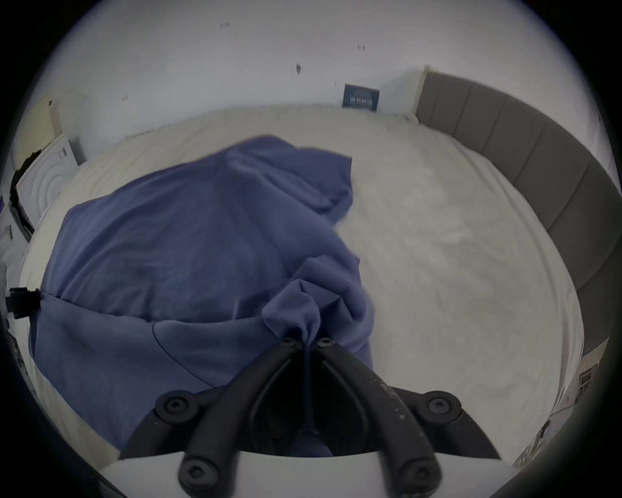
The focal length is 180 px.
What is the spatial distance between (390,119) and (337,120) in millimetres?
309

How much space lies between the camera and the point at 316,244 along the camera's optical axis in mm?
136

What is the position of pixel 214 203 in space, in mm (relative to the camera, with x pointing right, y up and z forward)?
(-100, 48, 170)

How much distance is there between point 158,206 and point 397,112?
42.52 inches

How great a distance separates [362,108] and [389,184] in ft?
2.621

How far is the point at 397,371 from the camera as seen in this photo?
0.331 ft

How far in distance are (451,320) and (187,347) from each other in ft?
0.684

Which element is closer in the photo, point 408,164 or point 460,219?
point 460,219

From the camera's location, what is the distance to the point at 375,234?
17.0 cm

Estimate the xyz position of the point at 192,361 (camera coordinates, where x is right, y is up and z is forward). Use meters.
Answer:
(-0.082, -0.077, 0.094)

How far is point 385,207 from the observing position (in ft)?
0.632

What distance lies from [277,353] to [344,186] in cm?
17.8

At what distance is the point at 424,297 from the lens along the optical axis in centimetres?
13.4

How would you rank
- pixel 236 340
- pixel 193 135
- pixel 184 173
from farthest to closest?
pixel 193 135
pixel 184 173
pixel 236 340

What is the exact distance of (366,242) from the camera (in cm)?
16.3

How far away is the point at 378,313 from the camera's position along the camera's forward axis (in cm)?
12.6

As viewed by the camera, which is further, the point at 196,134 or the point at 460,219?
the point at 196,134

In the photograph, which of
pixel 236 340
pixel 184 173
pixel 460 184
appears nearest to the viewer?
pixel 236 340

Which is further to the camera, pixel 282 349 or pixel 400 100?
pixel 400 100

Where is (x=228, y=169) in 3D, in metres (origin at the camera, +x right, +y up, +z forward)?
(-0.095, 0.092, 0.185)

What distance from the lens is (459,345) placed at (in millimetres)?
108

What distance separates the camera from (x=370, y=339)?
0.115 m

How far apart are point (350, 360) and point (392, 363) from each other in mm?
60
